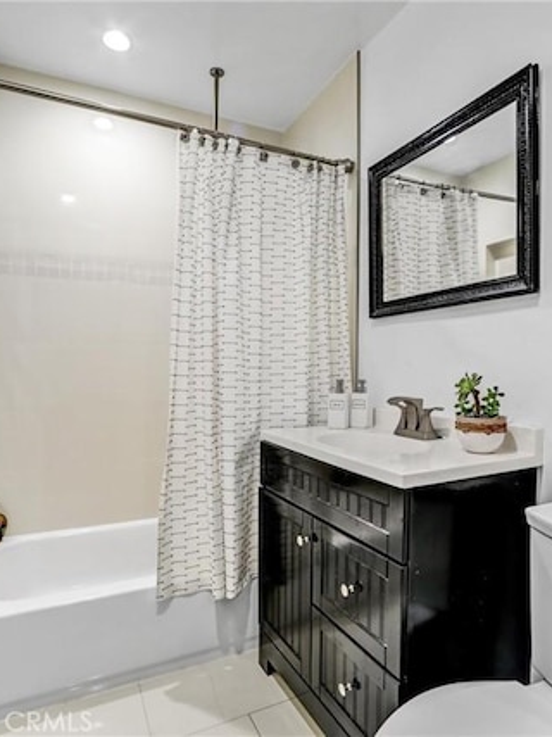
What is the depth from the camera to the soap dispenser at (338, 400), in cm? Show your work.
Opposite edges: (338, 377), (338, 429)
Actual span across the line of sight ≈ 20.5 cm
Apparent span = 429 - 377 = 52 px
Focal length ≈ 450 px
Depth = focal length × actual span / apparent span = 450 × 20.5 / 52 = 177.4 cm
